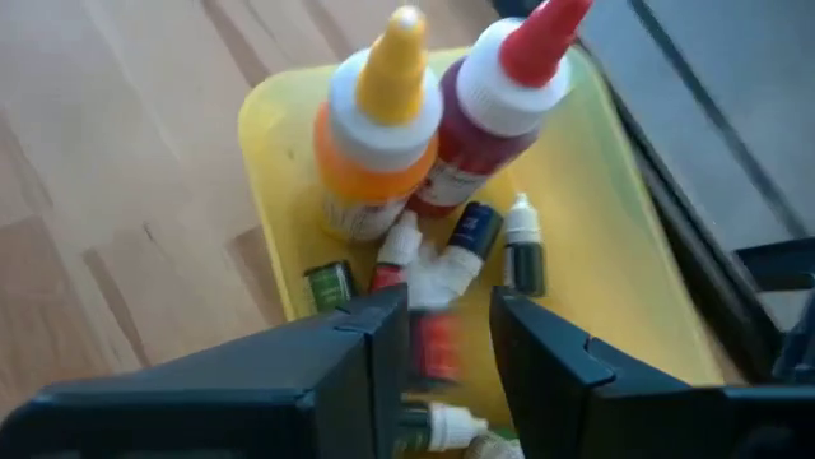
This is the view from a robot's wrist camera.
<question>Horizontally, is the gripper to the left or right of the upright orange squeeze bottle at [376, 128] in the frame?</question>
<answer>right</answer>
<question>If the gripper travels 76 mm the way it's pointing, do its fingertips pass the point level with the blurred red vial at [436, 347]?</question>
<answer>yes</answer>
<question>Imagine the robot picked up the blurred red vial at [436, 347] and placed it at the upright orange squeeze bottle at [376, 128]. Would it have moved the object closer to the camera or farther from the camera?</question>
<answer>closer</answer>
<question>Should the gripper go down or up in the frame to widen its gap from the blurred red vial at [436, 347]?</question>
<answer>up</answer>
<question>Considering only vertical motion in the image, which direction moves the gripper toward the upright orange squeeze bottle at [376, 128]?</question>
<answer>up</answer>
